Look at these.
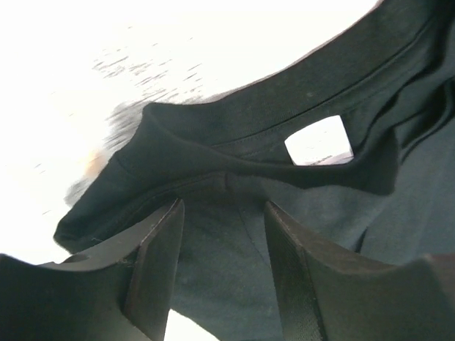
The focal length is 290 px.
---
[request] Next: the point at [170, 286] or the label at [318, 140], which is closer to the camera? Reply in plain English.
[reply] Of the two, the point at [170, 286] and the label at [318, 140], the one nearest the camera is the point at [170, 286].
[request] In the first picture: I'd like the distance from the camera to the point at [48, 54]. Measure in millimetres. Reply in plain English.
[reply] The depth of the point at [48, 54] is 111 mm.
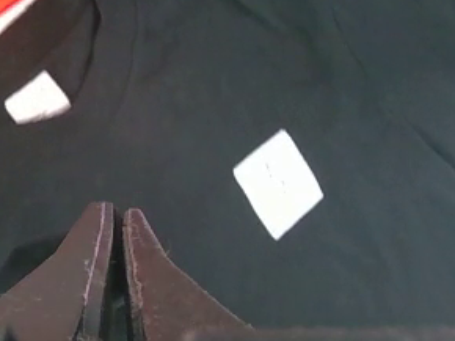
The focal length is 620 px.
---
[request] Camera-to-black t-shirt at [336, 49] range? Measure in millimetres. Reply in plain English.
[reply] The depth at the black t-shirt at [336, 49] is 441 mm.
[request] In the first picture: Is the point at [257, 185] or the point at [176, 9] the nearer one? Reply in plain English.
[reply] In the comparison between the point at [257, 185] and the point at [176, 9], the closer to the camera is the point at [176, 9].
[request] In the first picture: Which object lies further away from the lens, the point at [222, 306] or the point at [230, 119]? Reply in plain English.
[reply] In terms of distance to the camera, between the point at [222, 306] and the point at [230, 119] the larger belongs to the point at [222, 306].
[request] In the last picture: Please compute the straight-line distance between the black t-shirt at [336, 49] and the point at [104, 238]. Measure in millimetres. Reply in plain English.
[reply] The segment joining the black t-shirt at [336, 49] and the point at [104, 238] has a length of 348 mm.
